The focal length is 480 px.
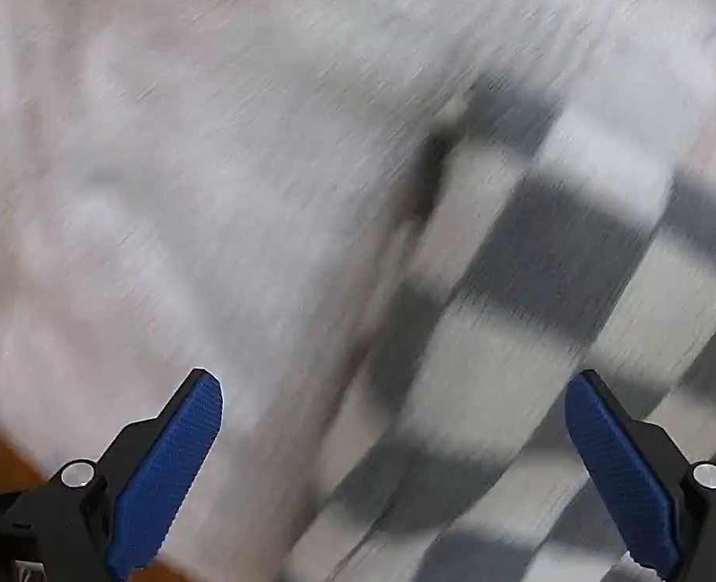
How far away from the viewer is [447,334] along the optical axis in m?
0.161

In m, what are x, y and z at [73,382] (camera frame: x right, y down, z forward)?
(-0.168, 0.057, 0.247)

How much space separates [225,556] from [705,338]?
0.283 meters

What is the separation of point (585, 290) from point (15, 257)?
0.292 m

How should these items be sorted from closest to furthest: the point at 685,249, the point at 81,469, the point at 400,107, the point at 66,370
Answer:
1. the point at 81,469
2. the point at 685,249
3. the point at 400,107
4. the point at 66,370

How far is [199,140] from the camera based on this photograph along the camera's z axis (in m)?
0.203

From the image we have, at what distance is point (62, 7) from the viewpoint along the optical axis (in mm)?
192

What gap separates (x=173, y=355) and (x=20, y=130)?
0.511 ft

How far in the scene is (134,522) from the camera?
6.9 centimetres

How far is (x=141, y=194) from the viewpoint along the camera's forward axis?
21.3 centimetres

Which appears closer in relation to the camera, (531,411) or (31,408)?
(531,411)

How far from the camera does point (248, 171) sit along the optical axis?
0.665ft

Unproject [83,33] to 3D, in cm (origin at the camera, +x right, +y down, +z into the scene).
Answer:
(-14.6, -12.8, 19.5)

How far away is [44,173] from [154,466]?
8.42 inches

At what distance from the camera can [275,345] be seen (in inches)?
8.70

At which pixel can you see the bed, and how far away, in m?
(206, 70), 0.194 m

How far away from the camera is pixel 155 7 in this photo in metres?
0.187

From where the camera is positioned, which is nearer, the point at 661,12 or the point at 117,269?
the point at 661,12
